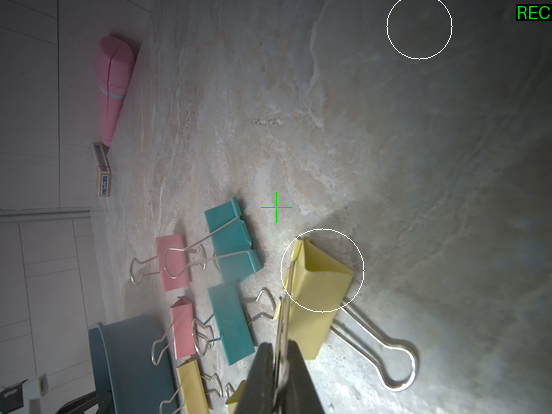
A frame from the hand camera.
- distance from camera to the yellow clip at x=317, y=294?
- 0.103 m
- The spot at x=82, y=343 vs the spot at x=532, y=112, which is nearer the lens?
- the spot at x=532, y=112
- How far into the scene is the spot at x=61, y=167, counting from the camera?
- 0.552 m
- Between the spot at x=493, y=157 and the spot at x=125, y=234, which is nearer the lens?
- the spot at x=493, y=157
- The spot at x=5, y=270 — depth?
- 0.662 m
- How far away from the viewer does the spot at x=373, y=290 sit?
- 0.101 m
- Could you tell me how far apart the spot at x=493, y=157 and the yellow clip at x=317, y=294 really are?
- 0.077 m
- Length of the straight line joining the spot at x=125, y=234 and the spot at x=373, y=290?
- 0.455 m
